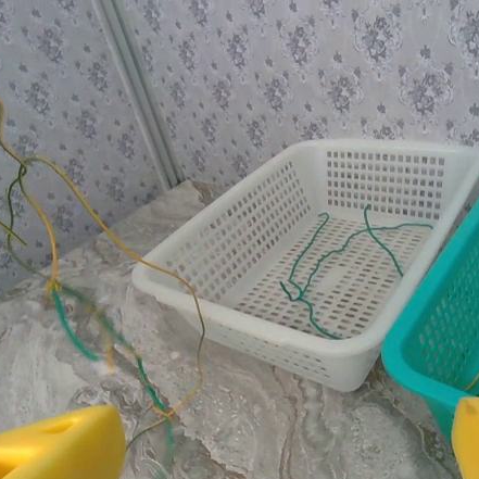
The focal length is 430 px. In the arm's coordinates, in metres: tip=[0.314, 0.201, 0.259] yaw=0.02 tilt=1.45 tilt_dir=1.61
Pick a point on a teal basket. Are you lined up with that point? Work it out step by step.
Teal basket: at (470, 310)
Going straight down, the gripper lands: below the image
Error right in the image: about 0.133 m
Error up in the image: about 0.230 m
Image right, in the arm's axes = (cos(yaw), sin(yaw)) = (cos(0.02), sin(0.02)) = (1.000, 0.020)
Image up, in the arm's axes = (-sin(yaw), cos(yaw)) = (-0.020, 1.000)
Move = error right * image right + error up * image up = 0.133 * (1.000, 0.020) + 0.230 * (-0.020, 1.000) = (0.128, 0.233) m
Goal = tip + move = (0.314, 0.201) + (0.128, 0.233) = (0.442, 0.434) m
Distance to move = sqrt(0.128^2 + 0.233^2) = 0.266 m
Lined up (within 0.02 m)? 0.266 >= 0.02, so no
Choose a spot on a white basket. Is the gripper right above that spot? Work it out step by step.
White basket: at (239, 247)
Going straight down, the gripper lands: below the image
Error right in the image: about -0.087 m
Error up in the image: about 0.390 m
Image right, in the arm's axes = (cos(yaw), sin(yaw)) = (cos(0.02), sin(0.02)) = (1.000, 0.020)
Image up, in the arm's axes = (-sin(yaw), cos(yaw)) = (-0.020, 1.000)
Move = error right * image right + error up * image up = -0.087 * (1.000, 0.020) + 0.390 * (-0.020, 1.000) = (-0.095, 0.388) m
Goal = tip + move = (0.314, 0.201) + (-0.095, 0.388) = (0.219, 0.589) m
Distance to move = sqrt((-0.095)^2 + 0.388^2) = 0.399 m
Lined up (within 0.02 m)? 0.399 >= 0.02, so no
